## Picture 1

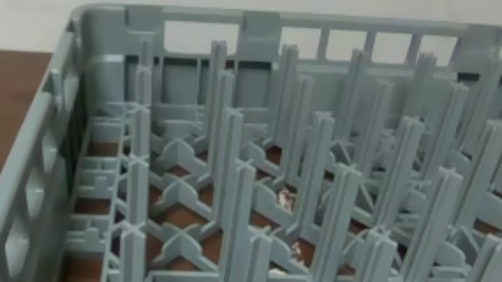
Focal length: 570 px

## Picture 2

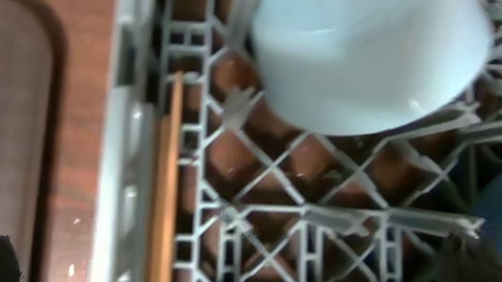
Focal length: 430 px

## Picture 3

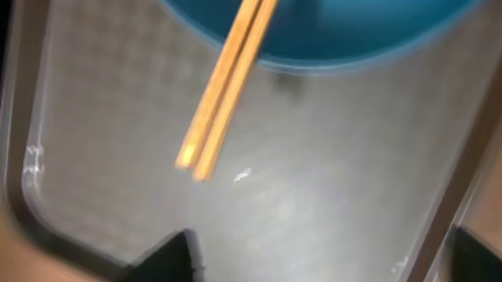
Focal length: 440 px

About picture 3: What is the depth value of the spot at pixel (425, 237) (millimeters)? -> 255 millimeters, roughly.
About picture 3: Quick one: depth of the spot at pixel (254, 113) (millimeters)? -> It's 271 millimeters away.
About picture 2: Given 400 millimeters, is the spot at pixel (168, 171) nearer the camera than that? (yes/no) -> yes
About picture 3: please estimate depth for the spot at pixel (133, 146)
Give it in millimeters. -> About 309 millimeters from the camera.
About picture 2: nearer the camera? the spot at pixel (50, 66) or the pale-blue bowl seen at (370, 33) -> the pale-blue bowl seen at (370, 33)
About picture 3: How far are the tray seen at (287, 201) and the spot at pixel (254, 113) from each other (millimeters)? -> It's about 60 millimeters.
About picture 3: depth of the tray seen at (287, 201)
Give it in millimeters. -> Roughly 280 millimeters.
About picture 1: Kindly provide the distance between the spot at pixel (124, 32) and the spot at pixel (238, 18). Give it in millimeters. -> 64 millimeters
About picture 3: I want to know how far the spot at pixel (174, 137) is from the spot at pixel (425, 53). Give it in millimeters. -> Close to 165 millimeters.
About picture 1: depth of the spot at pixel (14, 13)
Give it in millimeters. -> The camera is 566 millimeters from the spot at pixel (14, 13).
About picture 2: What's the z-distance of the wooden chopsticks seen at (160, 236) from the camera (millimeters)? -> Its depth is about 247 millimeters.
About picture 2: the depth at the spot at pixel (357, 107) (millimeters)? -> I'd say 193 millimeters.
